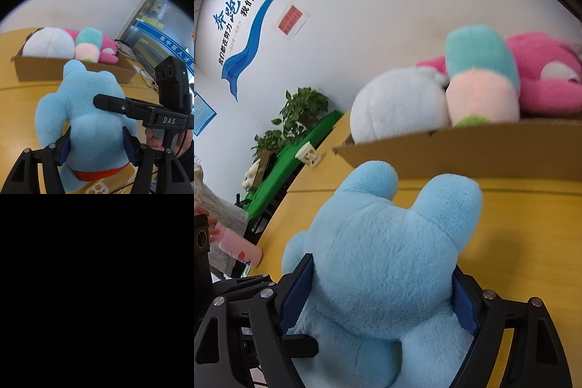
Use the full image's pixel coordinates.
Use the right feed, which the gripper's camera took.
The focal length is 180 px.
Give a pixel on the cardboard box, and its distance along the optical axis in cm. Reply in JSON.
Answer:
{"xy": [483, 152], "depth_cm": 16.8}

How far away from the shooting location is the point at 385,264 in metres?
0.084

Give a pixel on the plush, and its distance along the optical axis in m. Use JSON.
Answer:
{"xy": [388, 254], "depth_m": 0.086}

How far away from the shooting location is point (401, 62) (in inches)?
31.20

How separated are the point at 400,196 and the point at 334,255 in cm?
18.4

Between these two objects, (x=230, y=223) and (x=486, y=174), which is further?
(x=230, y=223)

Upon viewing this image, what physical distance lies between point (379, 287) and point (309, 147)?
0.586 meters

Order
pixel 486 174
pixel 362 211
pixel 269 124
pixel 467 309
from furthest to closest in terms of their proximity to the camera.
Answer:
pixel 269 124, pixel 486 174, pixel 362 211, pixel 467 309

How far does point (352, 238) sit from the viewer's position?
0.093m

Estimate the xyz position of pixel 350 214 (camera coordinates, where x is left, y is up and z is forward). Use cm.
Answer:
(2.1, -1.1, 10.2)

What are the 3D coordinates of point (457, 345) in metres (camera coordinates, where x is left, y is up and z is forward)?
(-0.033, -0.068, 0.059)

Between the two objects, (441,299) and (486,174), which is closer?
(441,299)

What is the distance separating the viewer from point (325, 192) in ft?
1.381

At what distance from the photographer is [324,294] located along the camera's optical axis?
0.088 meters

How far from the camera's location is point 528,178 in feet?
0.543

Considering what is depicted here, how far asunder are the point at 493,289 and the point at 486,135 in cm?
13.8

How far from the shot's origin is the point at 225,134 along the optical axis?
1561 millimetres

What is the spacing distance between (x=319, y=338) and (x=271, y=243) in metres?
0.480

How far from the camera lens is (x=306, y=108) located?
1.110 m

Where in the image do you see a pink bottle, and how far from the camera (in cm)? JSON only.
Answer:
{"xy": [239, 247], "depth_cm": 38.1}
